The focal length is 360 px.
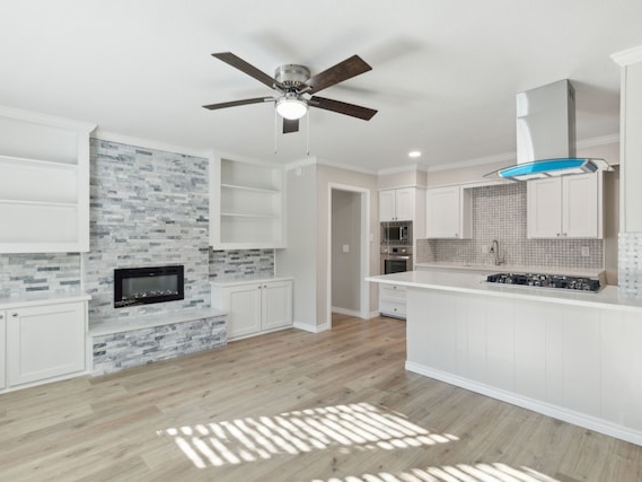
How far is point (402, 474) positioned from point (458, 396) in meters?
1.22

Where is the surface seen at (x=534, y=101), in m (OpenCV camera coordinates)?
(1.63, -1.07, 2.78)

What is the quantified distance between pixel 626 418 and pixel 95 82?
4399 mm

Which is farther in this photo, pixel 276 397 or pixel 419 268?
pixel 419 268

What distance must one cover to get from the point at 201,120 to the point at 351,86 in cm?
157

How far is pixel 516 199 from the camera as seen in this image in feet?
17.2

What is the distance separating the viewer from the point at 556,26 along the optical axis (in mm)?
1997

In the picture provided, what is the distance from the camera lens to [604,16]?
6.24 feet

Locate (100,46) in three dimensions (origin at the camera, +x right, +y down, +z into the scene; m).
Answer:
(-1.35, -1.19, 2.14)

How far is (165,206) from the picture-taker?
430 centimetres

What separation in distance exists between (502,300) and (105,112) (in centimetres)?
387

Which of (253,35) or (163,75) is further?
(163,75)

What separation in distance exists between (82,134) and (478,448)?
433 cm

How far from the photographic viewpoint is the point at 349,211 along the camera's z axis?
20.2ft

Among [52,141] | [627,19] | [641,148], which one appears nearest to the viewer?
[627,19]

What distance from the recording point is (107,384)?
10.6 ft

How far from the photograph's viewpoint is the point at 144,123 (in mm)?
3522

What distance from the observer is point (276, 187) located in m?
5.51

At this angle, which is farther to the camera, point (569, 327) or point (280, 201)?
point (280, 201)

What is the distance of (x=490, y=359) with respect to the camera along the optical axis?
3.09m

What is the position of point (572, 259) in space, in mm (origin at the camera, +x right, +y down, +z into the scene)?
(3248, 232, 4713)

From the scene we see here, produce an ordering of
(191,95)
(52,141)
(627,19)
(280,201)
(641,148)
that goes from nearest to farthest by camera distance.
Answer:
(627,19)
(641,148)
(191,95)
(52,141)
(280,201)

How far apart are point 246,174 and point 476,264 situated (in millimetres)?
3716
